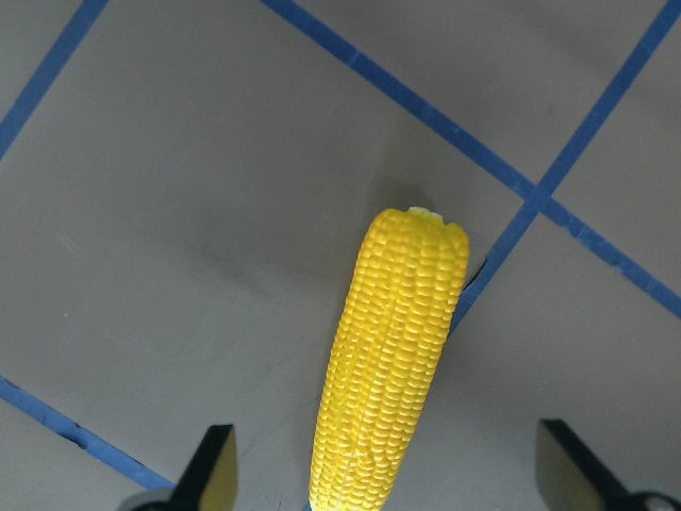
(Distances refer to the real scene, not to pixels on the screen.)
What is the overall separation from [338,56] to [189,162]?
9.1 centimetres

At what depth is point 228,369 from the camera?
0.843 ft

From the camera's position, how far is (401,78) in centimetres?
25.0

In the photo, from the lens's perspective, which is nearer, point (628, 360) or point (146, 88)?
point (146, 88)

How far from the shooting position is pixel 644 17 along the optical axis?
0.839 ft

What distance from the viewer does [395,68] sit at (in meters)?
0.249

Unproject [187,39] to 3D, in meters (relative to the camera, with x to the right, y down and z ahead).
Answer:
(-0.077, -0.105, 0.241)

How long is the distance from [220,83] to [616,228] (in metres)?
0.221

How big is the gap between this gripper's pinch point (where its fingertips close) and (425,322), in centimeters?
6.7

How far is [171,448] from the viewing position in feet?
0.847

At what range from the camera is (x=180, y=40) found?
24.0 cm

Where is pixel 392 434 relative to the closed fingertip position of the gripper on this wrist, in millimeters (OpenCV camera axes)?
(10, 24, 65)

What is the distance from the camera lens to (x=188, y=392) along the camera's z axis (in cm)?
25.6

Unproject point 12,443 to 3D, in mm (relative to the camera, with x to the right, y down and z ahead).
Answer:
(-171, 97, 252)

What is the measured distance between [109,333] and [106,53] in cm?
13.9

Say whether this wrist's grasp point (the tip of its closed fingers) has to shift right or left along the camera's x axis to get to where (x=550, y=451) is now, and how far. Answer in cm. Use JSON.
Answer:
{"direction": "right", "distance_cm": 4.5}

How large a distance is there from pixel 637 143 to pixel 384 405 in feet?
0.631

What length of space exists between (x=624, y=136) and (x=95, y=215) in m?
0.276

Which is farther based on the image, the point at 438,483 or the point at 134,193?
the point at 438,483

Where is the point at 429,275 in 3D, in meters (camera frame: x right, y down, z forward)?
(0.036, 0.009, 0.212)

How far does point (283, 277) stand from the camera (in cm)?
25.5

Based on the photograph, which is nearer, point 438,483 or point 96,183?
point 96,183

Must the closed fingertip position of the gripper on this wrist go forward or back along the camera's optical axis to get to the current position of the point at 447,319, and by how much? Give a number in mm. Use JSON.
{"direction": "forward", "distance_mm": 64}

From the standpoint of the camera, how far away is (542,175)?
26.0 centimetres

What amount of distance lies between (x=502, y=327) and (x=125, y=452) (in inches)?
8.28
